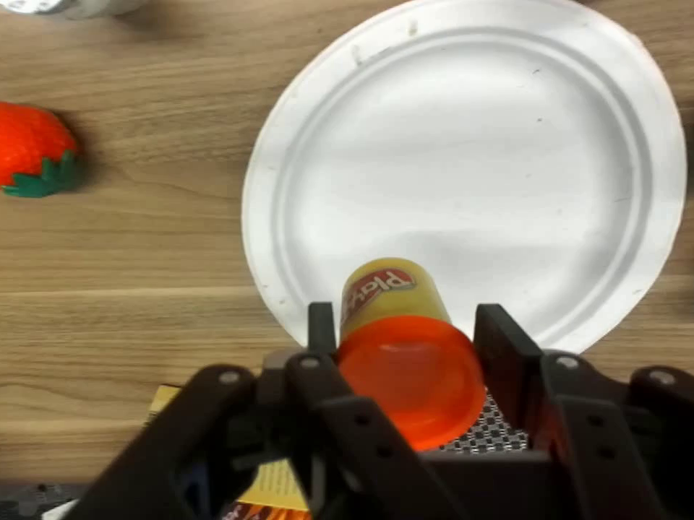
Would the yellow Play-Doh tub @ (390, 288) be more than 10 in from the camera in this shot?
No
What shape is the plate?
The plate is round.
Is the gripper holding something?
Yes, it is.
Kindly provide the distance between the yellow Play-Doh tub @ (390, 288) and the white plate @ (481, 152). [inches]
Close to 5.0 in.
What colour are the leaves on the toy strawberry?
The leaves are green.
